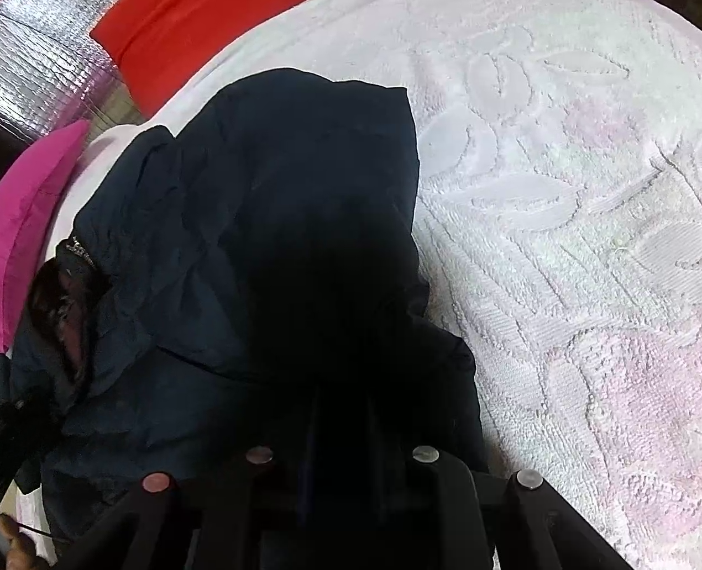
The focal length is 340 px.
Length of the straight line joining the white embossed bedspread @ (609, 244) and the spot at pixel (455, 536)? approximately 4.8 inches
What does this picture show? A dark jacket-like garment lies on a white patterned cover, with a black gripper in front of it.
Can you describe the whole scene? A dark navy or black garment is spread on a white cover with a raised leaf pattern and faint pink patches. A bright red item and a magenta cushion-like item sit toward the upper left, near a shiny silver surface. Black gripper parts with round tips show along the bottom edge.
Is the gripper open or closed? The gripper looks open, with gaps between its fingers.
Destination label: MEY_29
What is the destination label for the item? The destination label is MEY_29.
Is the spot at pixel (441, 373) less than 2 inches from the camera? True or false? false
